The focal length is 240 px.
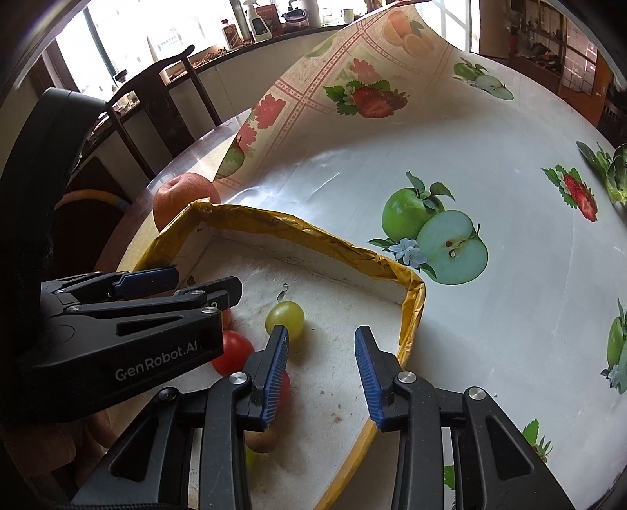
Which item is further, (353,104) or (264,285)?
(353,104)

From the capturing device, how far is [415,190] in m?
0.18

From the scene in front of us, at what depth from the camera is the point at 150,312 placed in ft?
0.27

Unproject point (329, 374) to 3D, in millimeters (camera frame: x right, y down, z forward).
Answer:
(6, 64, 139)

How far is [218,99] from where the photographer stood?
2.658 ft

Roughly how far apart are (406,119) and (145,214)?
0.42 meters

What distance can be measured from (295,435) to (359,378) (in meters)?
0.05

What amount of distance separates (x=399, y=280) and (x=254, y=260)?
0.11 metres

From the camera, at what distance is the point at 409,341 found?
106 millimetres

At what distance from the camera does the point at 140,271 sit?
137 millimetres

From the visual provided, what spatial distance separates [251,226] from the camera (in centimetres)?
17.0

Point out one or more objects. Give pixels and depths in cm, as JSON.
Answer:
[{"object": "big red apple", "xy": [184, 198], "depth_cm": 17.7}, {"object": "small brown fruit", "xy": [261, 439], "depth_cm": 10.7}, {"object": "fruit-print tablecloth", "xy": [510, 177], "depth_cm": 15.6}, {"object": "red tomato", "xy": [232, 352], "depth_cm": 13.2}, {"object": "green grape", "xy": [285, 319], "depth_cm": 14.1}]

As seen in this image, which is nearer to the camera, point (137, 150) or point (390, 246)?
point (390, 246)

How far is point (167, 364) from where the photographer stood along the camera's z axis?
0.212 ft

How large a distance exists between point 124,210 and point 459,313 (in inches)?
48.64

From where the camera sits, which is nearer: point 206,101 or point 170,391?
point 170,391

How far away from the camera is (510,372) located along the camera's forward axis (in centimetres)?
11.4

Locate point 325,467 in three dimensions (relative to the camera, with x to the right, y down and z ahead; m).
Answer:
(0.004, 0.118, 0.108)
